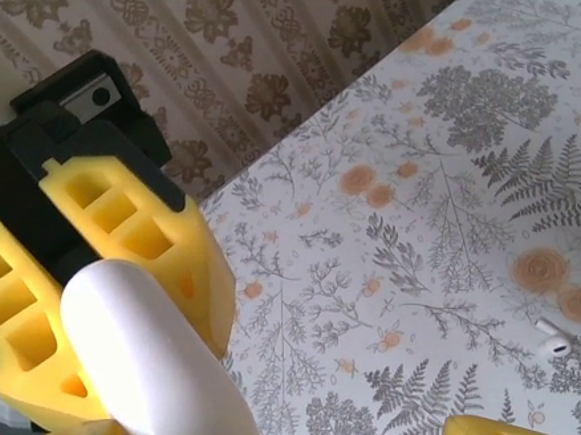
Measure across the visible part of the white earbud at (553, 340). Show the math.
Real span ≈ 2.5 cm
Edges: (551, 322), (556, 356)
Span in the image = √((556 - 551)² + (356 - 322)²) = 34 px
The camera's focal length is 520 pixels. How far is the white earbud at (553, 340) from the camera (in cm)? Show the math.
Distance from the camera = focal length × real span / span in the image = 520 × 2.5 / 34 = 38.2 cm
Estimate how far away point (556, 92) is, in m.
0.495
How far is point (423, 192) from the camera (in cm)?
51.0
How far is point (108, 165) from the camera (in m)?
0.136
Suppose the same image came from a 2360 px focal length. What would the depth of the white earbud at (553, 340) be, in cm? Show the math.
Distance from the camera = focal length × real span / span in the image = 2360 × 2.5 / 34 = 173.5 cm
